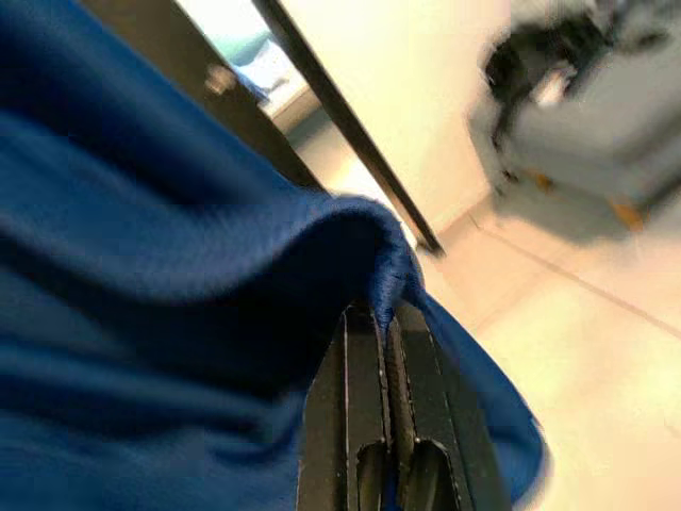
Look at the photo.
how far away is point (x=641, y=351) from the camera in this shot 80.5 cm
Depth reading at point (x=328, y=214)? 8.4 cm
How far back from the lens is point (x=278, y=31)? 103.4 cm
Relative to the camera, is point (x=575, y=92) nearer than point (x=411, y=471)? no
If I'm looking through this camera, how far away is point (x=294, y=40)? 101.6 cm
